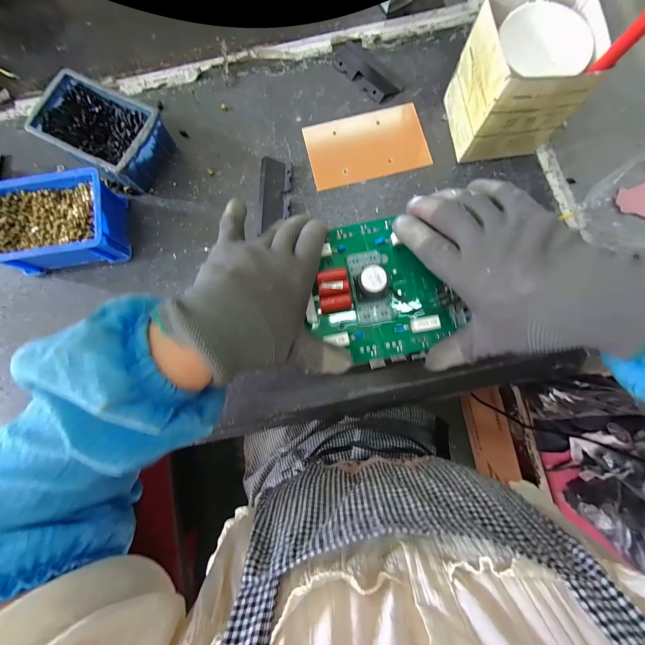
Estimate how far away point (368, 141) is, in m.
0.374
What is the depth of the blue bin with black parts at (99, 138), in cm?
35.1
